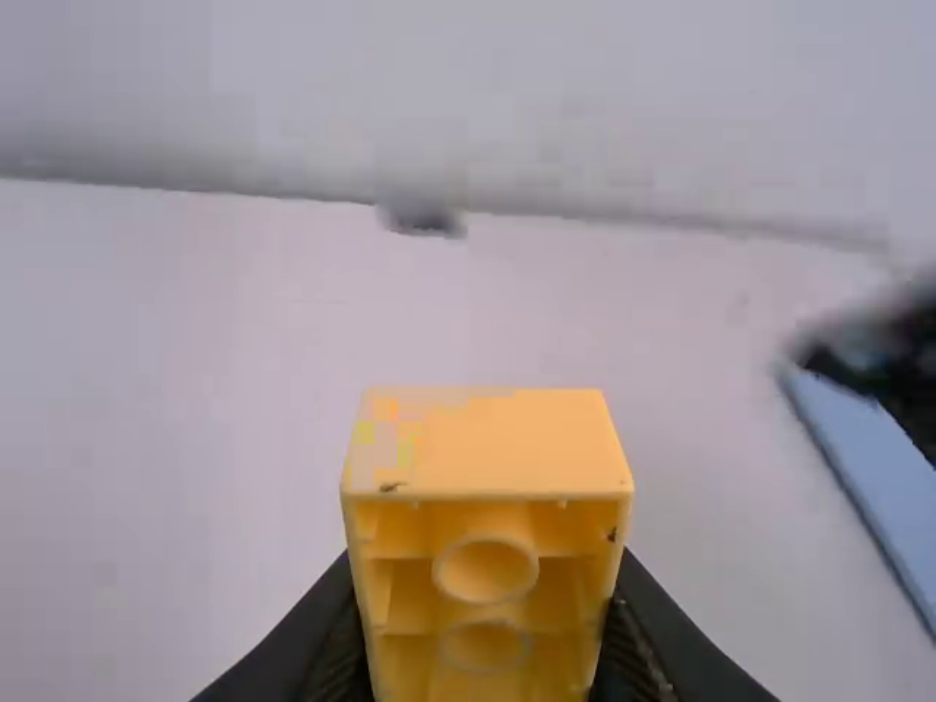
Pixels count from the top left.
(1) Please say distance from gripper finger tip until the yellow block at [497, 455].
Solution: Roughly 1.3 inches.
